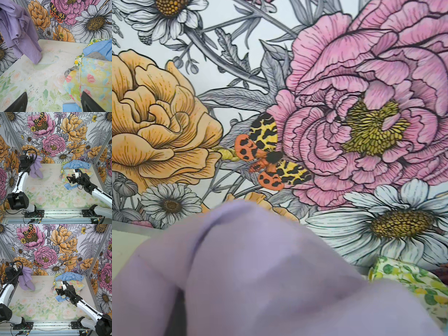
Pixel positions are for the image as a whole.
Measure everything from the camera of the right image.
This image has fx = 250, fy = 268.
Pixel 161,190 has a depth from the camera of 451mm.
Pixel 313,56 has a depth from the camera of 350mm.
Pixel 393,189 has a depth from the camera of 518mm.
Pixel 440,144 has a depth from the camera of 470mm.
